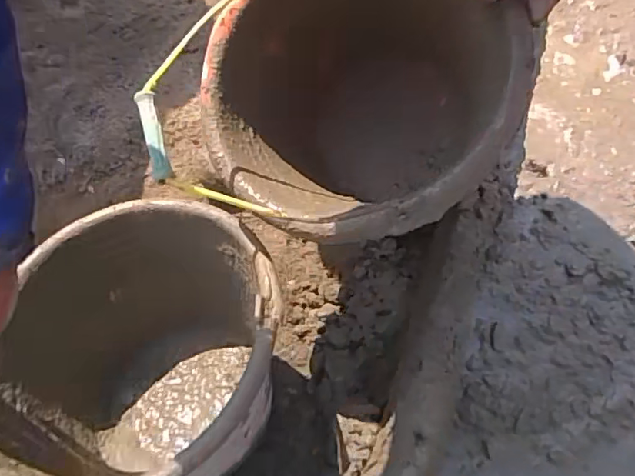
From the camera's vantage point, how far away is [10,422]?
0.506 m

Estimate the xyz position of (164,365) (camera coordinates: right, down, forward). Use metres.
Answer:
(-0.197, 0.165, 0.701)

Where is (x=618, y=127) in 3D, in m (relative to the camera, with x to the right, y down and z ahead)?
(0.479, -0.176, 0.843)

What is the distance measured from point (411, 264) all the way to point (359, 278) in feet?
0.250

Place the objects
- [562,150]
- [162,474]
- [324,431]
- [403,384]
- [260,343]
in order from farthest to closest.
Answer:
[562,150] > [324,431] > [403,384] > [260,343] > [162,474]

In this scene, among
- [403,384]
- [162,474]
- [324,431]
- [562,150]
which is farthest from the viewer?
[562,150]

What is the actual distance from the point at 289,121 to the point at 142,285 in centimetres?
27.3

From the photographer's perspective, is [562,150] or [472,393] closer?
[472,393]

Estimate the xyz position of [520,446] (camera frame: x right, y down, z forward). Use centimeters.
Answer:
(26.7, 27.3, 70.3)

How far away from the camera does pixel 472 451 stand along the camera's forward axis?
0.701 m

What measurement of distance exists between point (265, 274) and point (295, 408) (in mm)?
257

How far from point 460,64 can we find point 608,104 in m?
0.403

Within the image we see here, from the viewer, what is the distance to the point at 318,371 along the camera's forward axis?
697 mm

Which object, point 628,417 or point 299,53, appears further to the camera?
point 628,417

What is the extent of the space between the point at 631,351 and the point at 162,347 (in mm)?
630

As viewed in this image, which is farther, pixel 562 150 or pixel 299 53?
pixel 562 150

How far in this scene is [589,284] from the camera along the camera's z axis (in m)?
0.755

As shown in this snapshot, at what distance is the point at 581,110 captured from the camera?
868mm

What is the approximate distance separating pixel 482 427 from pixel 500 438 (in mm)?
28

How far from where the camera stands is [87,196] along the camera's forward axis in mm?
824

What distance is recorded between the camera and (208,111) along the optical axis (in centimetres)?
51.0

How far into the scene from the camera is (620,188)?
0.804 metres

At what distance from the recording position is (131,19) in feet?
3.333
